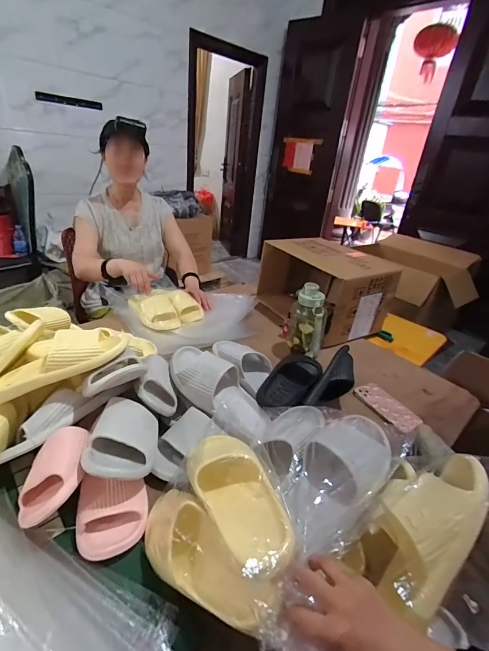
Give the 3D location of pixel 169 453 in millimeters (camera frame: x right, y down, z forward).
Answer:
(-142, 241, 616)

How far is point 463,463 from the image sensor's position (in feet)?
1.400

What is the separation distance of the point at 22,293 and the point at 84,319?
229mm

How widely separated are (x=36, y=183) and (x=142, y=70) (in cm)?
96.0

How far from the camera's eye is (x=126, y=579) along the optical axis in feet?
1.462

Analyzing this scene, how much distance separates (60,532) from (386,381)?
802 mm

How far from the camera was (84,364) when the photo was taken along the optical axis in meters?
0.561

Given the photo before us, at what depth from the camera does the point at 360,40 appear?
1.985m

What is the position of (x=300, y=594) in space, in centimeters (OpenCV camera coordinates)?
(5.9, 28.3, 34.3)

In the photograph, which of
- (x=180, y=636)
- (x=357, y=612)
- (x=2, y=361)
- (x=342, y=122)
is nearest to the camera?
(x=357, y=612)

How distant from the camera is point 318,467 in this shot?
1.527 ft

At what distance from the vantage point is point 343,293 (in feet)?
2.999

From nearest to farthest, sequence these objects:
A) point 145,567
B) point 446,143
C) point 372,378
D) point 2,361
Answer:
point 145,567
point 2,361
point 372,378
point 446,143

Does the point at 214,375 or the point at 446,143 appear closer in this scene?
the point at 214,375

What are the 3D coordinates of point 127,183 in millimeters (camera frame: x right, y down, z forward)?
(-430, -519, 1196)

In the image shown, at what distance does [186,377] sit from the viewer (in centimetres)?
68.3

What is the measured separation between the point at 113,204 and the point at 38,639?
120.4 centimetres

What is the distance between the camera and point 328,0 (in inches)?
79.98

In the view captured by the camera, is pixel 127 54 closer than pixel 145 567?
No

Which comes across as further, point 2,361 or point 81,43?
point 81,43

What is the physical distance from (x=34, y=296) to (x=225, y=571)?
1239mm

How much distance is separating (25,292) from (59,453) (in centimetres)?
96.9

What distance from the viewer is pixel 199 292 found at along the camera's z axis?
1139mm
